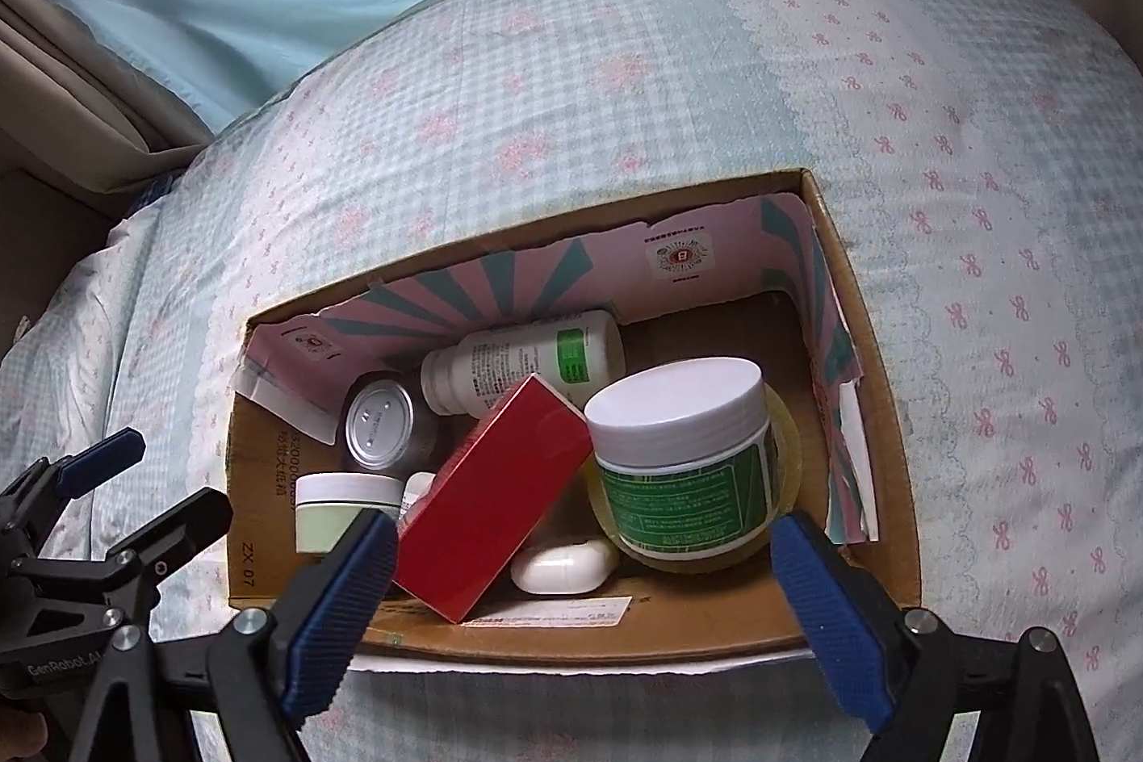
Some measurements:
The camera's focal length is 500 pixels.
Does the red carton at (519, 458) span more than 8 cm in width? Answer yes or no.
no
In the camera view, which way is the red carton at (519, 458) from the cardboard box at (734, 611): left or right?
left
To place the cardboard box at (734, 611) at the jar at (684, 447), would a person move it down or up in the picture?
up
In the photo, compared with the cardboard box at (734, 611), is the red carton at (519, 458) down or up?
up
